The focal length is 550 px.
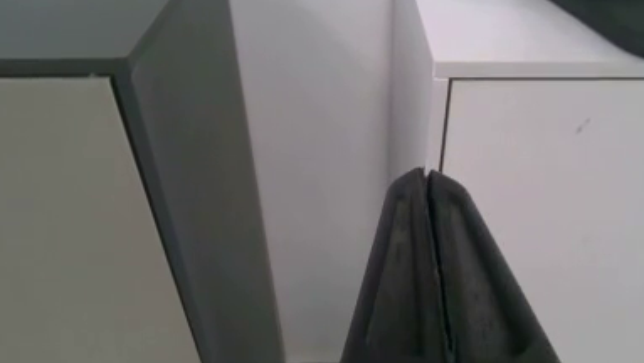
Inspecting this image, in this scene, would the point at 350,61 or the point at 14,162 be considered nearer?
the point at 14,162

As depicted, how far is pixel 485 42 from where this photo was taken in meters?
0.283

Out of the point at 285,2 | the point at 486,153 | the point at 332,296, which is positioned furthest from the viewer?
the point at 332,296

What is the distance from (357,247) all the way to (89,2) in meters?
0.447

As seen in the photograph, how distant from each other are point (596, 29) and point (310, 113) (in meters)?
0.309

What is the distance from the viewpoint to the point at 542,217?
0.323 meters

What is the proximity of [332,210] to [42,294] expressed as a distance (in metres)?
0.341

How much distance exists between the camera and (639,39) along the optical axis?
0.264 metres

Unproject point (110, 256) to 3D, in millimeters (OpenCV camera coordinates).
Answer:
(-126, 45, 342)

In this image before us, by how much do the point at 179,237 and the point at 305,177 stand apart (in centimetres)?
28.9

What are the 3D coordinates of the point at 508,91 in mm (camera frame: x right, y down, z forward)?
(93, -45, 267)

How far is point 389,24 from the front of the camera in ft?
1.597

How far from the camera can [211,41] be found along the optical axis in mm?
420

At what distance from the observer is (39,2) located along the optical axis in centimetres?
32.5

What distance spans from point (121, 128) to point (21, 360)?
24.7cm

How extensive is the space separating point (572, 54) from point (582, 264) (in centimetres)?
15.5

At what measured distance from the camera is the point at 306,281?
746mm

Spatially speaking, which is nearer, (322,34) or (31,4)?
(31,4)

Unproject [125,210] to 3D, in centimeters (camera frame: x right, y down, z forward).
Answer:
(-10.8, 1.7, 31.8)

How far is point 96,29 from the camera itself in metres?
0.301

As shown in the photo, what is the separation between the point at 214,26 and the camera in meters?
0.428

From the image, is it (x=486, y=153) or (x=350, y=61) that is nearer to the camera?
(x=486, y=153)

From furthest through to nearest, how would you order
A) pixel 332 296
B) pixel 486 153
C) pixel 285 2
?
pixel 332 296, pixel 285 2, pixel 486 153
